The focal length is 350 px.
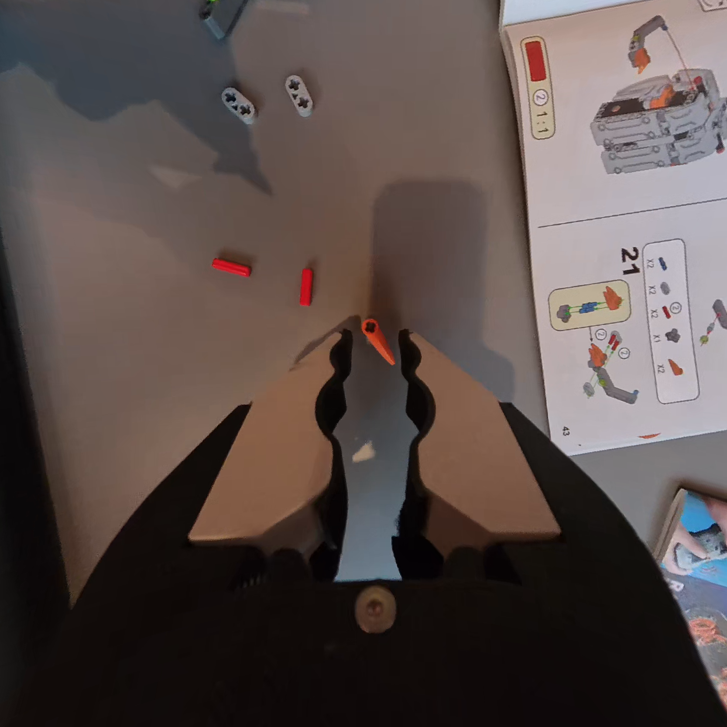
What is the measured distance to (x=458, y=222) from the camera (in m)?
0.152

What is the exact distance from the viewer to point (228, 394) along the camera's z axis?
164 mm

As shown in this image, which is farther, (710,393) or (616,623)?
(710,393)

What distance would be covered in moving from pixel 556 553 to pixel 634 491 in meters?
0.136

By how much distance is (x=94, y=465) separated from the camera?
0.169 m

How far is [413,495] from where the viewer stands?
0.238 ft

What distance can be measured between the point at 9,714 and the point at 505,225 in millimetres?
297

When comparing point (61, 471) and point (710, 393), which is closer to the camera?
point (710, 393)

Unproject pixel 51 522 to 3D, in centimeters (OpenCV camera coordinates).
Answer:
(-14.3, 7.3, 17.0)

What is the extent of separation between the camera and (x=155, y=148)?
0.158 meters

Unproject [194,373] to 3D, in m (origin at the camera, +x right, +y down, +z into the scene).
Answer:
(-0.076, 0.005, 0.164)

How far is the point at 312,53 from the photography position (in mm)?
152

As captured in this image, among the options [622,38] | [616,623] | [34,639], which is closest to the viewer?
[616,623]

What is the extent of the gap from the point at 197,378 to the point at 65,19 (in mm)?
161

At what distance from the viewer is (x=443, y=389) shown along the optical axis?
99 millimetres

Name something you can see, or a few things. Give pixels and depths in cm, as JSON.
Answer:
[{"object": "open instruction booklet", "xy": [661, 200], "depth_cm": 14.2}]

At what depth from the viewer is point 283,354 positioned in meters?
0.161

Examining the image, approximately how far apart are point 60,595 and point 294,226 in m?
0.201
